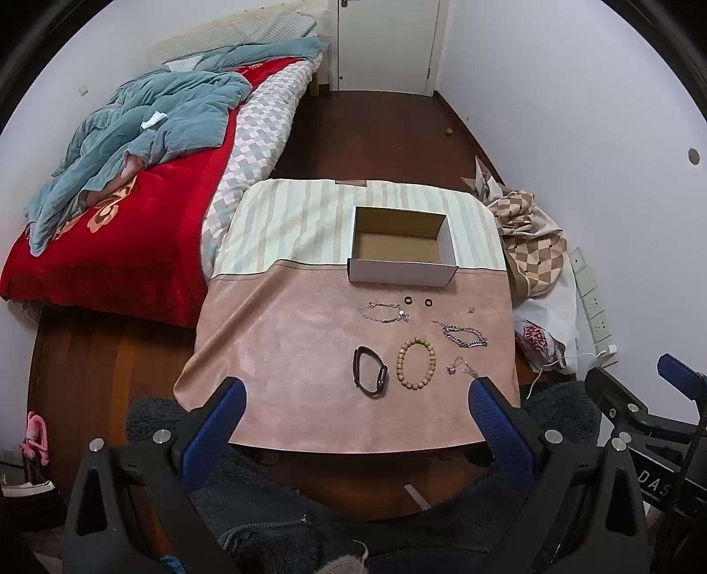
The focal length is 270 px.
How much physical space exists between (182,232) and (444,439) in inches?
24.17

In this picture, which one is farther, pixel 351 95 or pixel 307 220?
pixel 351 95

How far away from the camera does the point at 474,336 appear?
0.437m

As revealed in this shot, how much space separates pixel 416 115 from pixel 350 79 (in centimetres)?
71.7

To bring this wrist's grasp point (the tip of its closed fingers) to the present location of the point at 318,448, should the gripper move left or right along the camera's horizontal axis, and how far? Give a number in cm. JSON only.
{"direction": "left", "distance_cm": 5.3}

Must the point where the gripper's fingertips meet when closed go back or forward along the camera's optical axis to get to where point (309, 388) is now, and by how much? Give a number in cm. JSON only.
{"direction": "forward", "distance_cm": 26.1}

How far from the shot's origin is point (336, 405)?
0.381m

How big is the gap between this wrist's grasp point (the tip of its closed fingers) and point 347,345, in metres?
0.297

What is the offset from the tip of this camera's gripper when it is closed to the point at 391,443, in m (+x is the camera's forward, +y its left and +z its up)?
(0.226, -0.054, -0.177)

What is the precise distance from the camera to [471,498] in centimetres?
28.9

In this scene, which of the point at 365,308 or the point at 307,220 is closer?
the point at 365,308

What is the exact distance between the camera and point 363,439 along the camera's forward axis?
35.9 cm

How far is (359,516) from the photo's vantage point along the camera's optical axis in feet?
2.074

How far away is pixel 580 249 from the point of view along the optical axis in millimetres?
724

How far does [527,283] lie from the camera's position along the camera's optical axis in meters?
0.745

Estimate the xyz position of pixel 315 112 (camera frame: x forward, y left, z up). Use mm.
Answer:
(1635, 294, 1381)

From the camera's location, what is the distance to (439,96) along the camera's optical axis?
5.872 feet

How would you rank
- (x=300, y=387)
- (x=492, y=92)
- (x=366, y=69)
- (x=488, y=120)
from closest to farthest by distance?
1. (x=300, y=387)
2. (x=492, y=92)
3. (x=488, y=120)
4. (x=366, y=69)

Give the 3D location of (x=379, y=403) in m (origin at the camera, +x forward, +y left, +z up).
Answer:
(0.384, -0.037, -0.156)

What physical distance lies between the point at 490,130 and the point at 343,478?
1.826m

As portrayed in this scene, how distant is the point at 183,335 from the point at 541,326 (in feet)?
4.125

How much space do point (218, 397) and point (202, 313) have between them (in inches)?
16.28

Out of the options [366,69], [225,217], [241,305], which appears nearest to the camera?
[241,305]

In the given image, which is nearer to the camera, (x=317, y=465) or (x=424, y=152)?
(x=317, y=465)

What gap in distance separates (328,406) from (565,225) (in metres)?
1.058

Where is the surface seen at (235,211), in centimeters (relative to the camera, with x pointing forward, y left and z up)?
(54.8, 27.0, 20.0)

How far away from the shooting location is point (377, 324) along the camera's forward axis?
0.443 meters
